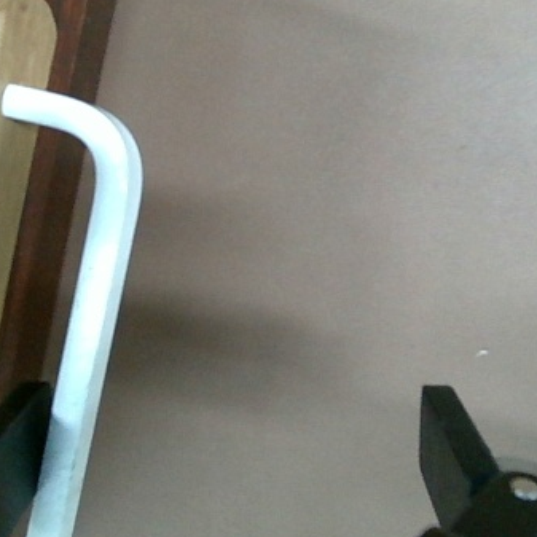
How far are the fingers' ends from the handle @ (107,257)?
0.061 meters.
